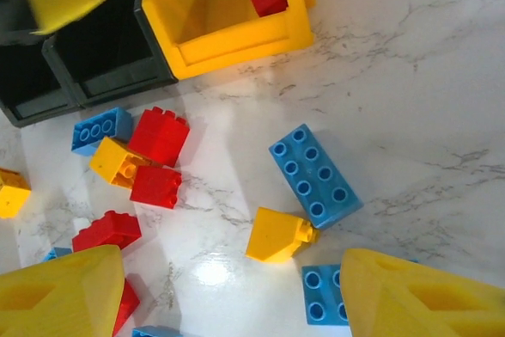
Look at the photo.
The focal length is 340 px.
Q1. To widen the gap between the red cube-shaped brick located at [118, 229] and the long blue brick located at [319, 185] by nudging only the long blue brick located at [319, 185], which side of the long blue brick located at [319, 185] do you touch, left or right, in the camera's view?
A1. left

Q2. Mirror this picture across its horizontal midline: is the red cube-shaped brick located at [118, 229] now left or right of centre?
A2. left

